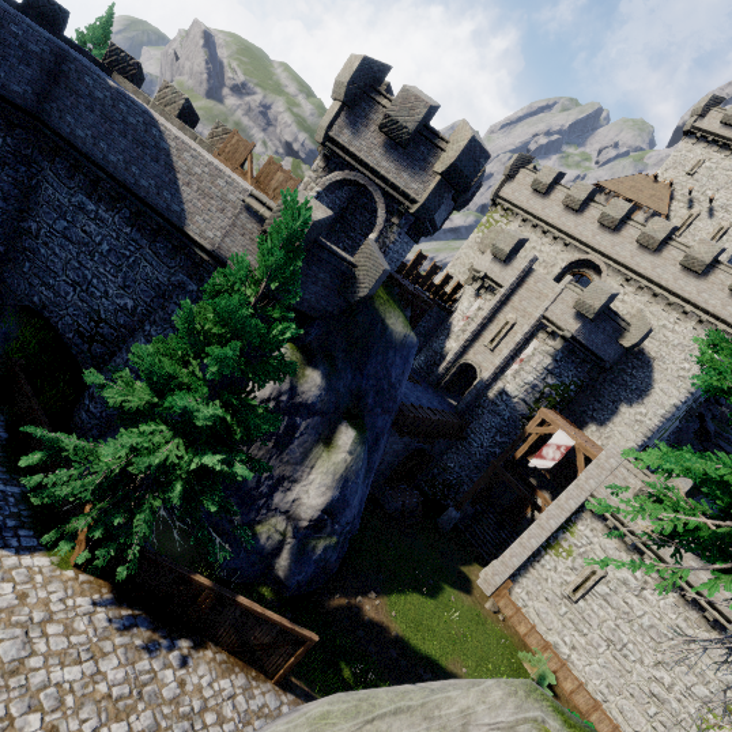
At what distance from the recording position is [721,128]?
119 feet

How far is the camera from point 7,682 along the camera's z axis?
806 centimetres

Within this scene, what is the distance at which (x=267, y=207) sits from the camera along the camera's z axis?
1472cm

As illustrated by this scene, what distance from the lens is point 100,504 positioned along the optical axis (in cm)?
1040

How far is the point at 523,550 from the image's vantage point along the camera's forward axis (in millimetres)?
23703

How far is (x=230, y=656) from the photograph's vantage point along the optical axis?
11.9m

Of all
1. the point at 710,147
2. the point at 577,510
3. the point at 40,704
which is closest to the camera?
the point at 40,704

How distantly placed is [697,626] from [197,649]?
838 inches

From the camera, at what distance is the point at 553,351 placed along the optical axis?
26898mm

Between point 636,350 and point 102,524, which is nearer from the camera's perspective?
point 102,524

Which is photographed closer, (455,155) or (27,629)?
(27,629)

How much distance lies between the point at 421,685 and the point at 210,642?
25.4 feet

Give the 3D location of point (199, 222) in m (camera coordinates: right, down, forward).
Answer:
(-5.80, -5.05, 15.26)

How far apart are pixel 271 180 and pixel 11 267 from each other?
35.8 feet

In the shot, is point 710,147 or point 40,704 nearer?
point 40,704

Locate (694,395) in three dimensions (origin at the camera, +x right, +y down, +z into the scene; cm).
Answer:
(2003, 173, 2594)

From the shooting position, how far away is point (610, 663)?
69.2 feet

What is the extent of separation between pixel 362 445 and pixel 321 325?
4.96m

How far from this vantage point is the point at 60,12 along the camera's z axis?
17619 millimetres

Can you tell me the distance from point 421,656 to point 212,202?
753 inches

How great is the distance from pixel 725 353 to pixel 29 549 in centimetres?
1424

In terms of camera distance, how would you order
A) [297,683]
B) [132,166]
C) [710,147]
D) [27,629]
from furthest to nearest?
[710,147] > [132,166] > [297,683] > [27,629]

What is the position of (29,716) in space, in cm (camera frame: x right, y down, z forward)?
(-581, 604, 789)
